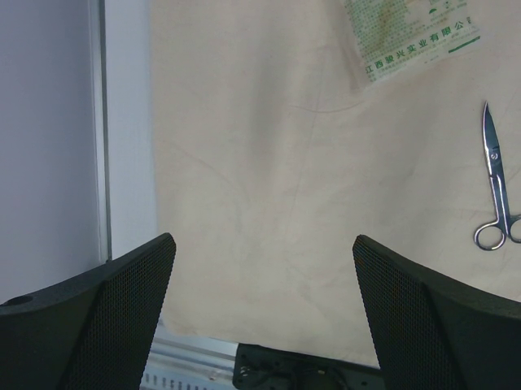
If the photo were flipped upside down, which of the scissors or the white printed packet at pixel (400, 34) would end up nearer the bottom edge?

the white printed packet

Suppose an object were set at the exact midpoint of the white printed packet at pixel (400, 34) and the scissors. Would it show up right of the white printed packet at pixel (400, 34) in the image?

yes

Which is safer from a crop that removes the top part of the photo, the scissors or the white printed packet at pixel (400, 34)?

the scissors

If a push sent the white printed packet at pixel (400, 34) sliding away from the scissors, which direction would it head from the camera's viewpoint, right or left?

left

